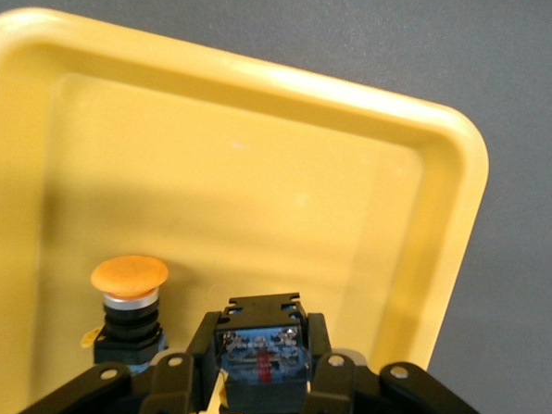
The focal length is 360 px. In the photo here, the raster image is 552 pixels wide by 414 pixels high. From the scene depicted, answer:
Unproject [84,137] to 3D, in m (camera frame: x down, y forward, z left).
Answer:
(-0.038, 0.199, 0.106)

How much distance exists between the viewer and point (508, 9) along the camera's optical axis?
0.681 ft

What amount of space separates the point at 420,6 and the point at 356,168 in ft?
0.322

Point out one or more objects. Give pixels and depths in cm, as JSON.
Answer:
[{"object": "blue-bodied button", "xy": [258, 354], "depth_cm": 13.4}]

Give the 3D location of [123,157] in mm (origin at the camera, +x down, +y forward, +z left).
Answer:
(-28, 203, 86)

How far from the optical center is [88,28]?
163 millimetres

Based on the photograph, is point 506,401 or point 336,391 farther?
point 506,401

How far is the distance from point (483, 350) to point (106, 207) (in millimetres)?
273

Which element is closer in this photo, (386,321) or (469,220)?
(469,220)

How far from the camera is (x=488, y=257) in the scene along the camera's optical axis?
23.9 centimetres

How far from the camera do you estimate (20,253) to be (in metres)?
0.197

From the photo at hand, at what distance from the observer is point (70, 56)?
17.3cm

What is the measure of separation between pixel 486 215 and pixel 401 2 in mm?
142

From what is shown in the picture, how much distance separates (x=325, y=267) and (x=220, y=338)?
0.105m

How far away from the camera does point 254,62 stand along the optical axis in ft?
0.565

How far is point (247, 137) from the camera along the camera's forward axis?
207 millimetres

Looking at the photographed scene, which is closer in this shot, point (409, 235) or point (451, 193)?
point (451, 193)

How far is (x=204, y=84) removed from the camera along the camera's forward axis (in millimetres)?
182
